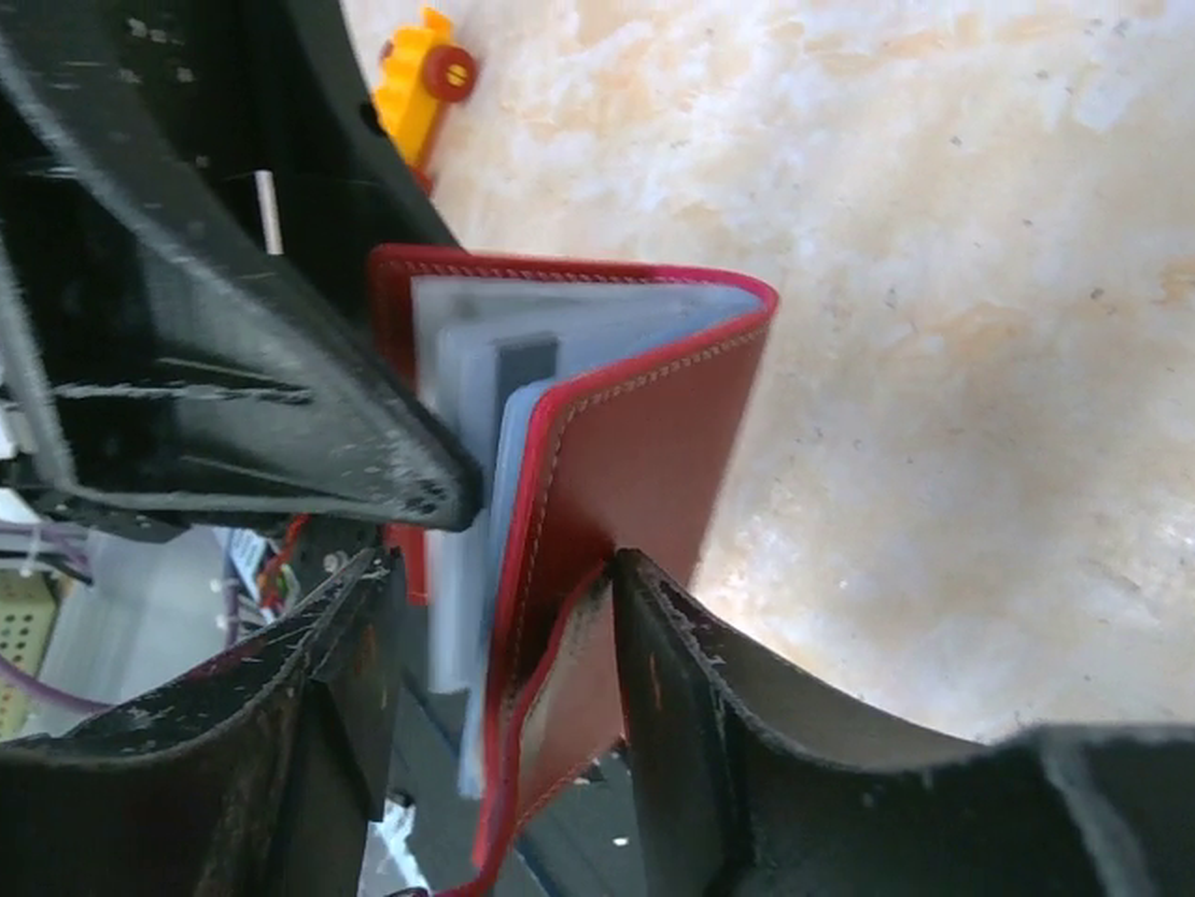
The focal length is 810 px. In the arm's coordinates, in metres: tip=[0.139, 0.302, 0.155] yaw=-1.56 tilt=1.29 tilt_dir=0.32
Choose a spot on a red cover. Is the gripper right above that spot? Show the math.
Red cover: pixel (637, 421)
Where the gripper would land: (503, 565)
Offset right in the picture: about 0.029 m
Offset up in the picture: about 0.022 m
Picture right, in the arm's axes = (cos(yaw), sin(yaw)) = (cos(-1.56), sin(-1.56)) = (0.011, -1.000)
Picture up, in the arm's axes = (-sin(yaw), cos(yaw)) = (1.000, 0.011)
Move = offset right * picture right + offset up * picture up = 0.029 * (0.011, -1.000) + 0.022 * (1.000, 0.011) = (0.022, -0.029) m
New position = tip + move = (0.139, 0.302) + (0.022, -0.029) = (0.161, 0.273) m
Length of the move = sqrt(0.022^2 + (-0.029)^2) = 0.036 m
Lined up (within 0.02 m)? 0.036 >= 0.02, so no
